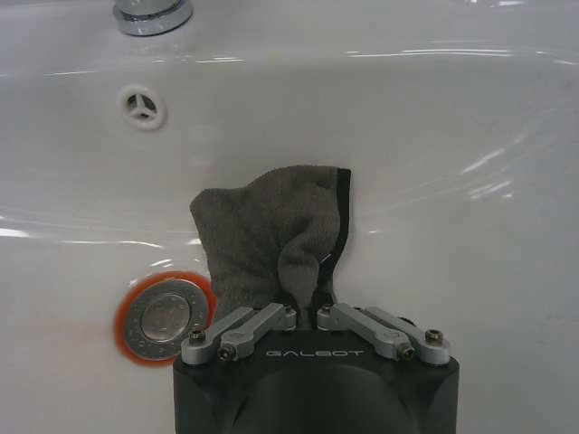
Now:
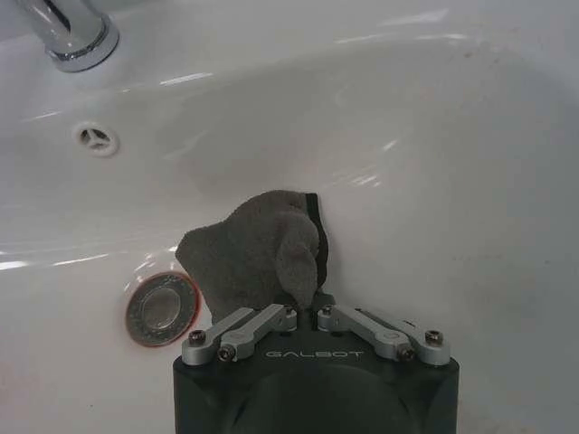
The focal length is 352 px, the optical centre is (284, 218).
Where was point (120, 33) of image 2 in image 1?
[194, 9]
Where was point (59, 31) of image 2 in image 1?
out of view
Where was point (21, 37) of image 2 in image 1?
out of view
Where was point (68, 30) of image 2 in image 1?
out of view
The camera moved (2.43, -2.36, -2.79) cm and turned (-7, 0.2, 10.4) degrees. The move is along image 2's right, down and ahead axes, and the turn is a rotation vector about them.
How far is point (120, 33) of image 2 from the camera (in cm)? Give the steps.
In image 1: (194, 9)
Lens distortion: small
With the camera's turn undone = (194, 9) rotated by (7, -0.2, -10.4) degrees = (142, -32)
Shift in y = -32 - 33 = -65 px
Pixels from centre = -32 - 218 = -250 px
Depth = (focal length * move down - pixels from centre * move ahead) / shift = (352 * (-2.36) - (-250) * (-2.79)) / (-65) = (-830.72 - 697.5) / (-65) = -1528.22 / (-65) = 23.5 cm
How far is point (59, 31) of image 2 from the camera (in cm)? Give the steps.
In image 1: out of view, so can't triangulate
Depth by eye ≈ 22.0 cm
